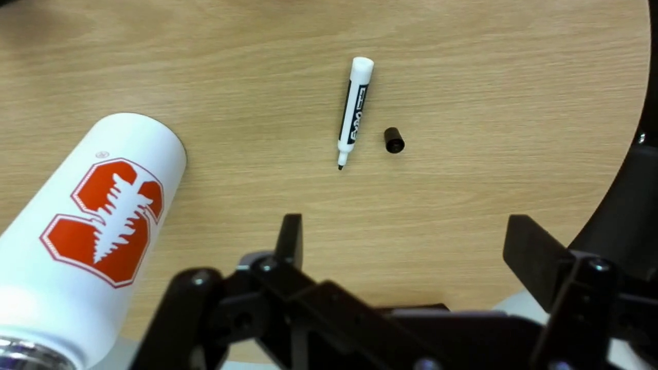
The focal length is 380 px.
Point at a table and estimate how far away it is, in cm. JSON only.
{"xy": [514, 103], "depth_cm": 37.2}
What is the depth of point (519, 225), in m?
0.149
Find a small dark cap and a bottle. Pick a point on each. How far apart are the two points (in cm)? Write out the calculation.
Small dark cap: at (394, 140), depth ≈ 36.4 cm
Bottle: at (95, 232), depth ≈ 24.3 cm
Offset in the image plane ≈ 22.4 cm
Depth offset = 36.4 − 24.3 = 12.1 cm
Total distance = √(offset in the image plane² + depth offset²) = √(22.4² + 12.1²) = 25.5 cm
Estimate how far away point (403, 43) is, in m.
0.329
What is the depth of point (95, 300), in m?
0.221
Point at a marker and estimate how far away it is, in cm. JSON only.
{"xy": [354, 108], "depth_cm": 34.4}
